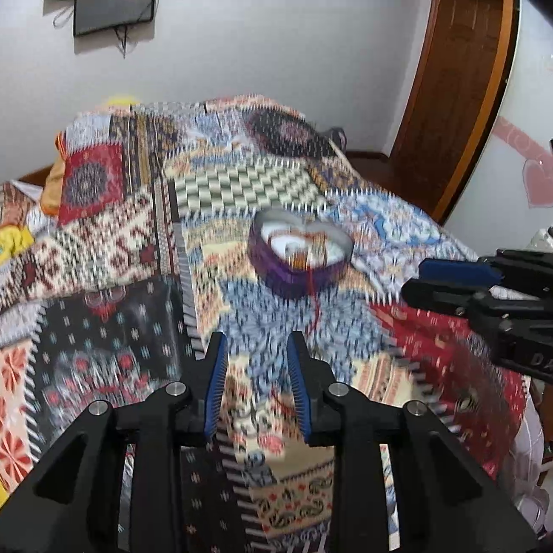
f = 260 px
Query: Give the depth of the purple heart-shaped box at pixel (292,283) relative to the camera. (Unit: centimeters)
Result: approx. 20.1 cm
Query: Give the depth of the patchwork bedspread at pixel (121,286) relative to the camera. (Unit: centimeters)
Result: approx. 21.1 cm
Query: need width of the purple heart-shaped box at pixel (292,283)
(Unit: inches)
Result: approx. 3.5 in
